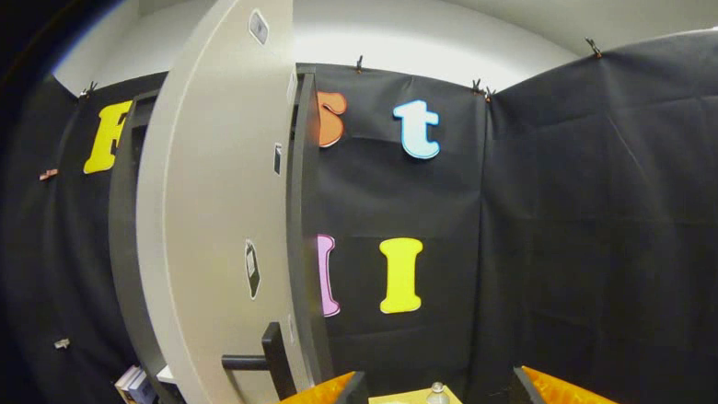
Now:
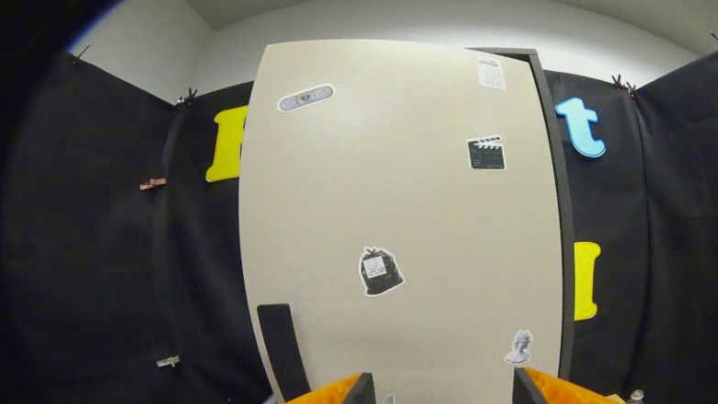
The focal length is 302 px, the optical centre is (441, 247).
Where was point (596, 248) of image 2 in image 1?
[417, 245]
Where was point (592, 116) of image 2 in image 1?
[432, 119]
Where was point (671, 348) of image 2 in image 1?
[504, 343]
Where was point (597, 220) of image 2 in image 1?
[420, 218]
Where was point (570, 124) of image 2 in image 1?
[405, 126]
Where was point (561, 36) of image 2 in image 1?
[436, 38]
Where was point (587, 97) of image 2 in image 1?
[436, 100]
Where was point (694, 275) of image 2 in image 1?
[521, 275]
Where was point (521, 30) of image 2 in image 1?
[395, 31]
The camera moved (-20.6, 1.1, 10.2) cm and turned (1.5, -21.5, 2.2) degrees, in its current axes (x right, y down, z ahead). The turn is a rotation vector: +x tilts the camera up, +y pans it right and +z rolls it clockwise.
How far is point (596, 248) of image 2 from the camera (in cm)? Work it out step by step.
Same point in image 1: (417, 245)
Lens distortion: too large to triangulate
Estimated depth: about 92.1 cm
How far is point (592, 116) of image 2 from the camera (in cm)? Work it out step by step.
Same point in image 1: (432, 119)
Lens distortion: too large to triangulate
Estimated depth: about 87.9 cm
